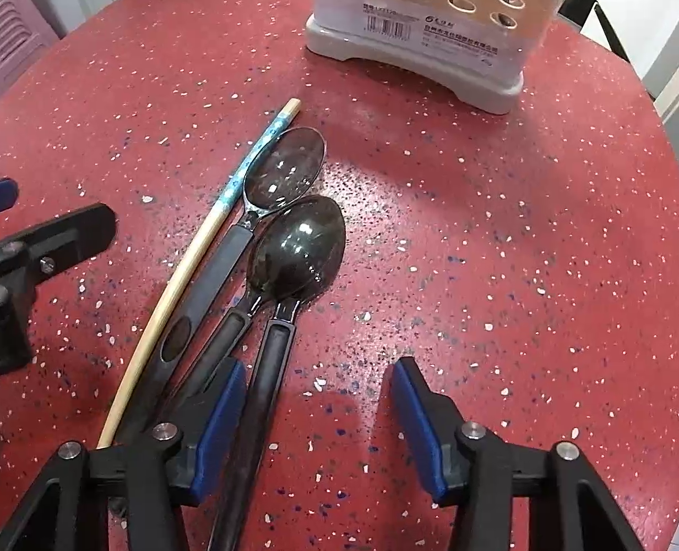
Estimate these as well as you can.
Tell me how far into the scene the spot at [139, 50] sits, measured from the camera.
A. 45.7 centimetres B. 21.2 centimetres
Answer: B
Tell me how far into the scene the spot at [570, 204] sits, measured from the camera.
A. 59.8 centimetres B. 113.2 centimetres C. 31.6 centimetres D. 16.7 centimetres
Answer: D
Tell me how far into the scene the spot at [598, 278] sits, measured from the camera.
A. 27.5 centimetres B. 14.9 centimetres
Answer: B
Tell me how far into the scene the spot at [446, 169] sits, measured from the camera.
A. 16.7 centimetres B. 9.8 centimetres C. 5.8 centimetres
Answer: A
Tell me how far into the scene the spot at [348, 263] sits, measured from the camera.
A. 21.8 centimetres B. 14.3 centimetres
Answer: B
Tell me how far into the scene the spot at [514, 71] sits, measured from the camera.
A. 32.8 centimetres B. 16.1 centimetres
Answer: B
